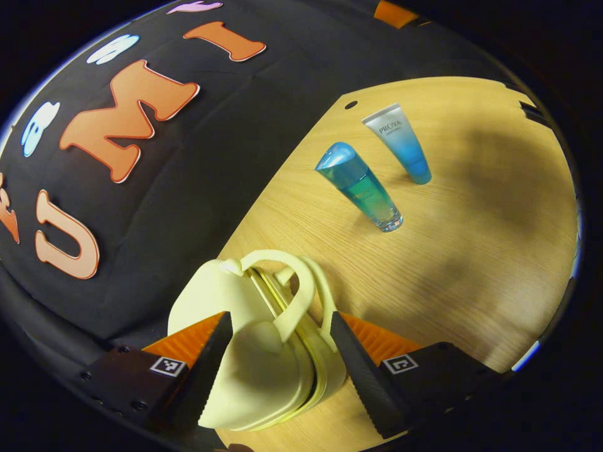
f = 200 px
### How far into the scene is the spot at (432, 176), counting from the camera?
Roughly 24.6 cm

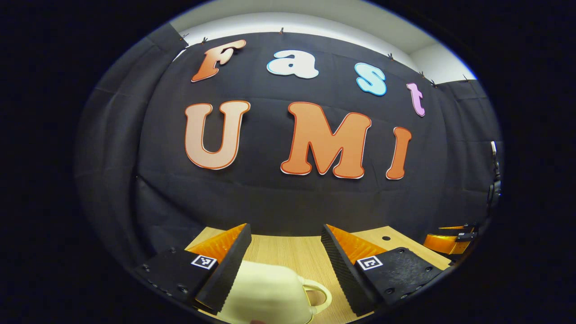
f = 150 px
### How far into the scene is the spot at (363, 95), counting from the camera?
Roughly 48.5 cm

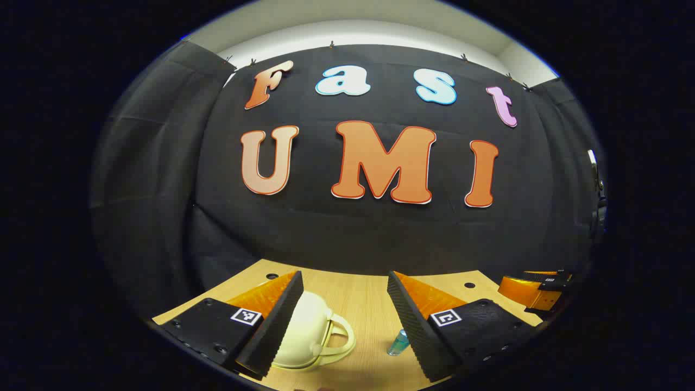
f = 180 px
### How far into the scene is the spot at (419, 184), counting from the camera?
Roughly 59.3 cm

